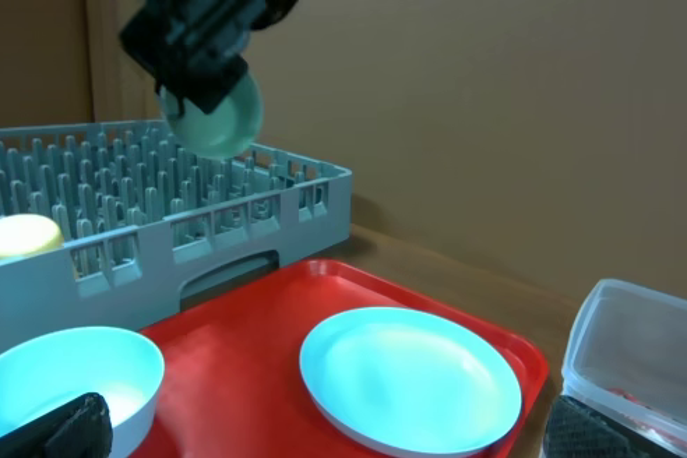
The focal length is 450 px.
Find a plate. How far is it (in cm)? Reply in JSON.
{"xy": [411, 384], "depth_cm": 38.8}
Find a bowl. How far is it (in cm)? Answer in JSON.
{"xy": [104, 360], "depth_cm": 34.4}
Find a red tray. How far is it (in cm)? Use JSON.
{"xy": [243, 444], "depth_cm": 31.8}
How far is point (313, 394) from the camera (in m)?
0.35
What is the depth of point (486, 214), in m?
0.62
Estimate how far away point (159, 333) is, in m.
0.41
